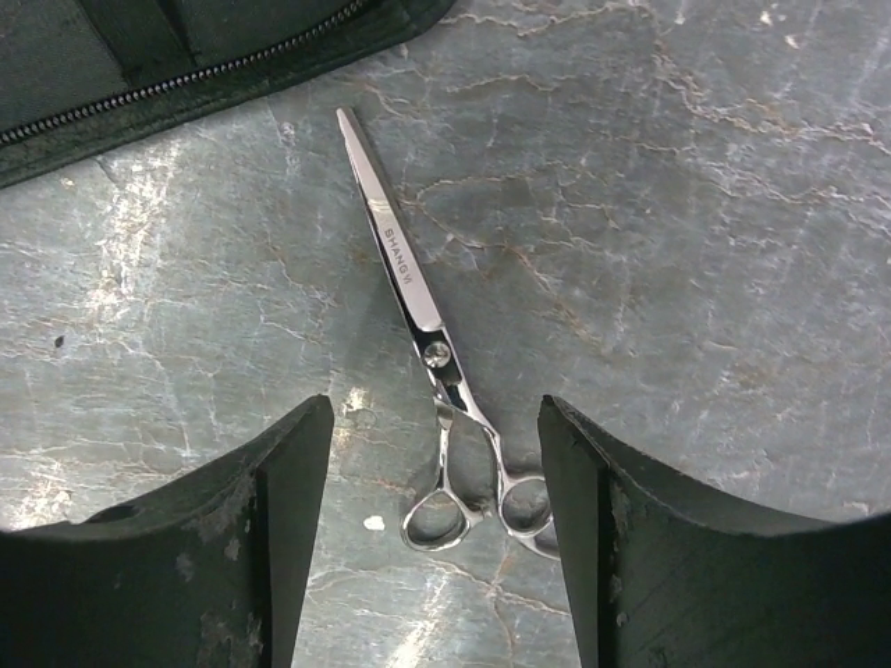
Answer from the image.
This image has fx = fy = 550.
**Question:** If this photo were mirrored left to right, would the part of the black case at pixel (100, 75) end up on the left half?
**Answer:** No.

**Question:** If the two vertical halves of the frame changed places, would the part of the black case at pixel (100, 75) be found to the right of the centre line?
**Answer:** Yes.

